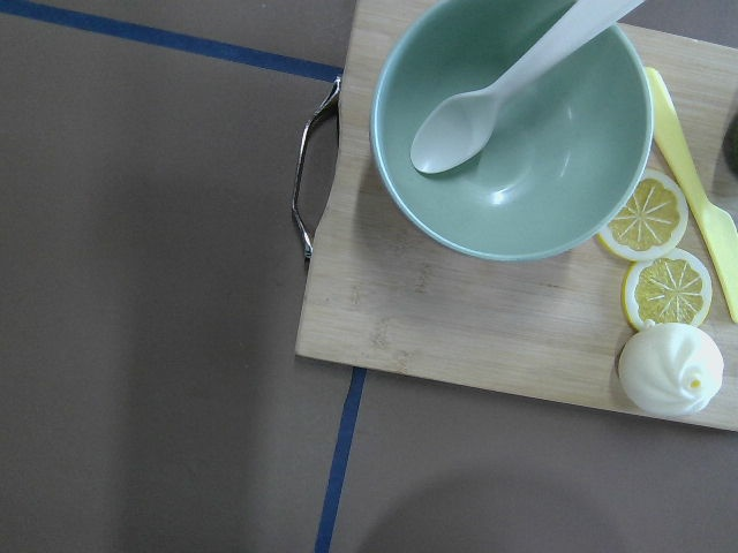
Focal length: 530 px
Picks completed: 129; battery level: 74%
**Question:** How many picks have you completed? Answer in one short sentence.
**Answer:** I have completed 129 picks.

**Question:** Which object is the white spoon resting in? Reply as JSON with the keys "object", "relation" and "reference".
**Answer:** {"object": "white spoon", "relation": "in", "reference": "green bowl"}

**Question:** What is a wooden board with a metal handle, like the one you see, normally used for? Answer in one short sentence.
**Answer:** It is normally used for cutting or serving food.

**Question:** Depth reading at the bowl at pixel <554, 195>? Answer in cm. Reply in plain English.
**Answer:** The photo places the bowl at pixel <554, 195> at a depth of 30 centimetres.

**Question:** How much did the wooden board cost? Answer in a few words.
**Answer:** I can't tell from the photo.

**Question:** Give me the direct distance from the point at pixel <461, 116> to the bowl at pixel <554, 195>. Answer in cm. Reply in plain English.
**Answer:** The estimated distance from the bowl at pixel <554, 195> to the point at pixel <461, 116> is 7 centimetres.

